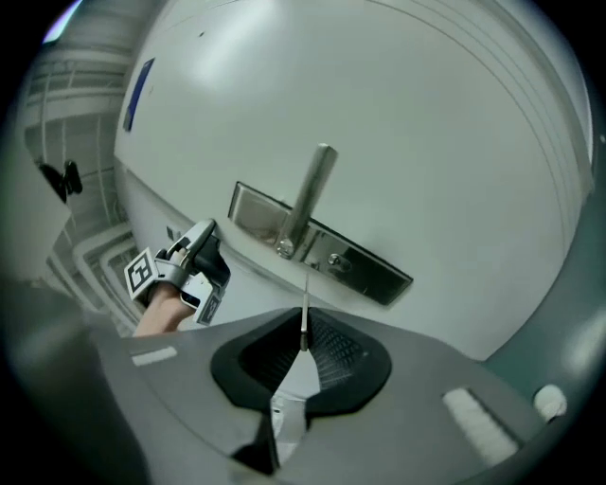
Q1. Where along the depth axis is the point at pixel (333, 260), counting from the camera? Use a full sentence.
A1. The camera is separated from the point at pixel (333, 260) by 22.1 centimetres.

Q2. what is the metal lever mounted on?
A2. it's mounted on a long metal plate on the door.

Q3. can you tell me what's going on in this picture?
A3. a gripper is up close to a pale door with a metal lever handle on a metal plate, and someone's hand with a marker-tagged device is off to the left under a ceiling with pipes.

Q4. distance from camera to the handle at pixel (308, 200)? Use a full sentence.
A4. The range from the camera to the handle at pixel (308, 200) is 13.8 centimetres.

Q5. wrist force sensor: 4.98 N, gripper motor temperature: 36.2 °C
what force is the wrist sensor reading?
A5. 4.98 N

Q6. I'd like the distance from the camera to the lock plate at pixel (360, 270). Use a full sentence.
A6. Seen from the camera, the lock plate at pixel (360, 270) lies at a depth of 21.7 centimetres.

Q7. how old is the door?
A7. can't tell from the photo

